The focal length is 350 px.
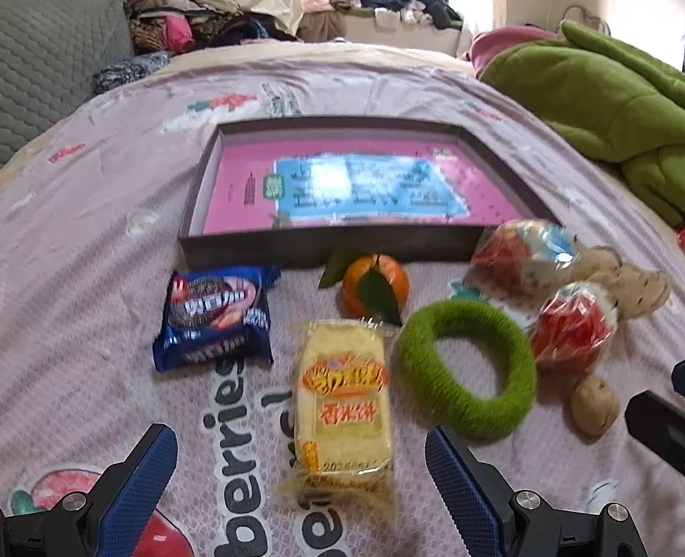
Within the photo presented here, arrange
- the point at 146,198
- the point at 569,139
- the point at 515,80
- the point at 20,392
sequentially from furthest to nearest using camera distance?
1. the point at 515,80
2. the point at 569,139
3. the point at 146,198
4. the point at 20,392

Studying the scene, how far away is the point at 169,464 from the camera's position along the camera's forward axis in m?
0.092

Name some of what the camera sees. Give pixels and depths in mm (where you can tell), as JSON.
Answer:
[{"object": "single flat pink-and-blue book", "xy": [355, 189], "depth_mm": 306}, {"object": "bedspread", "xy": [0, 341]}]

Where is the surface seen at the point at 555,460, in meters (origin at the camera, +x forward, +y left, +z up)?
(0.131, -0.109, -0.083)

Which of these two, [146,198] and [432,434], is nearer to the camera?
[432,434]

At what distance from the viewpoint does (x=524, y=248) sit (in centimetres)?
20.1

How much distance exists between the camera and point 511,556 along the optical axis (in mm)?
49

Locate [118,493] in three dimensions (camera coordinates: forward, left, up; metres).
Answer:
(0.059, 0.054, -0.050)

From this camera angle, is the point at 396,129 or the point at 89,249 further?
the point at 396,129

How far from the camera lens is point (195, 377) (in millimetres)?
166

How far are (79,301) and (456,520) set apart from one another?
24.6 centimetres

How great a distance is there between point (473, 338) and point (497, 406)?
0.179ft

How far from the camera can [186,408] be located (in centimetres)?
15.2

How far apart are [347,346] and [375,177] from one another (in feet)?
0.709

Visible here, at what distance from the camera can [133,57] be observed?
100.5cm

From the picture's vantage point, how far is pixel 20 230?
247mm

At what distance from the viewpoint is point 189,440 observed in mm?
138

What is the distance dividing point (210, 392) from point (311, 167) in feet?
0.806
